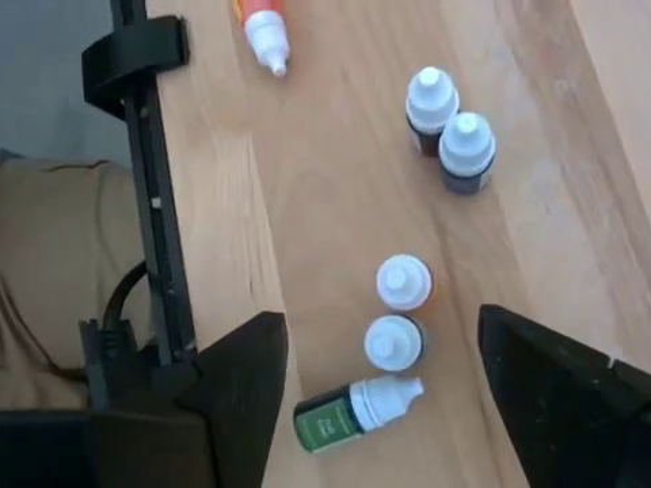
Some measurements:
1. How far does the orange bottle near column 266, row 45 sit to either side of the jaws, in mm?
43 millimeters left
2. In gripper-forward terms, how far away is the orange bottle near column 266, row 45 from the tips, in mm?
109 millimeters
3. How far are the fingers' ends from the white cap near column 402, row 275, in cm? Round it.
3 centimeters
